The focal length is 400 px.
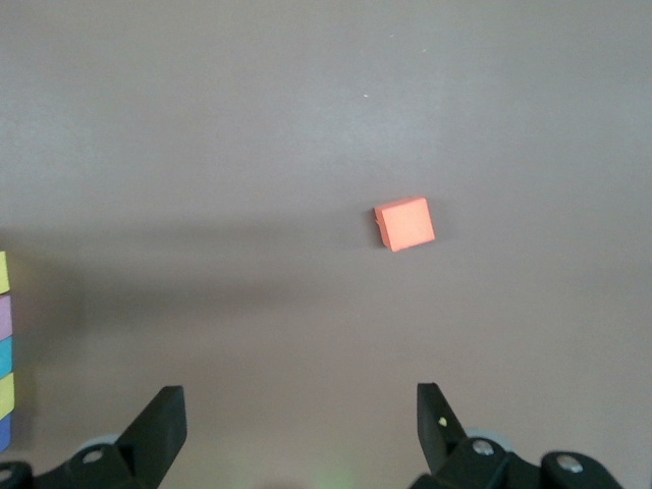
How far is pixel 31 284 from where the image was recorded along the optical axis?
580mm

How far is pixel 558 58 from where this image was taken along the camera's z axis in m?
0.556

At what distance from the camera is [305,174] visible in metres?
0.570

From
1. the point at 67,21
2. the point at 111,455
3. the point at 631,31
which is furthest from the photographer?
the point at 631,31

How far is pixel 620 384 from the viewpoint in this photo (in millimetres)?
666

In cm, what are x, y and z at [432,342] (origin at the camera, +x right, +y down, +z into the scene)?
(16.7, 15.5, 63.2)

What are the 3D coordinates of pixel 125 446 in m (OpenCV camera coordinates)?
(-0.059, 0.058, 0.113)

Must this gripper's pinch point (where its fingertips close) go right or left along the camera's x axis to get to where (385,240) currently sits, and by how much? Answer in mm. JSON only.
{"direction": "right", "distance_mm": 92}

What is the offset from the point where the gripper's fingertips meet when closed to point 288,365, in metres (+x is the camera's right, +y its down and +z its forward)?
(-0.052, 0.130, 0.463)

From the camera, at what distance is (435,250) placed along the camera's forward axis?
0.603 metres

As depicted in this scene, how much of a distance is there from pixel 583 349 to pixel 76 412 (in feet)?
2.724

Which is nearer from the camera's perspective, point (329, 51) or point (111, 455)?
point (111, 455)

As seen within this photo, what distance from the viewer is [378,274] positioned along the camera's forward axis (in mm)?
605

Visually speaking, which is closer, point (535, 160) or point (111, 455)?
point (111, 455)

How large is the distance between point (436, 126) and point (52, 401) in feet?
2.385

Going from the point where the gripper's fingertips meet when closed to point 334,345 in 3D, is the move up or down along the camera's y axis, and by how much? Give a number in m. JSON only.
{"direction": "down", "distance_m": 0.098}

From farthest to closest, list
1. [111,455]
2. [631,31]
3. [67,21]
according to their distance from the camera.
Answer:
[631,31], [67,21], [111,455]

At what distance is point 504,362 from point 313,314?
327mm

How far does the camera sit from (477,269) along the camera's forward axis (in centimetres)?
61.2

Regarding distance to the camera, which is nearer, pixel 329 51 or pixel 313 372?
pixel 329 51

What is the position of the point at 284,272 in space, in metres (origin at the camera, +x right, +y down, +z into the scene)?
(-0.066, 0.040, 0.597)

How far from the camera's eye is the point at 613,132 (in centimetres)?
58.1

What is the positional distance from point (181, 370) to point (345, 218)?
1.151 ft

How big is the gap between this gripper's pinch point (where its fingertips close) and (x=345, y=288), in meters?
0.445

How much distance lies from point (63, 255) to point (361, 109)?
48.2 cm

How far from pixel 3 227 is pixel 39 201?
6.6 cm

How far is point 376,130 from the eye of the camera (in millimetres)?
564
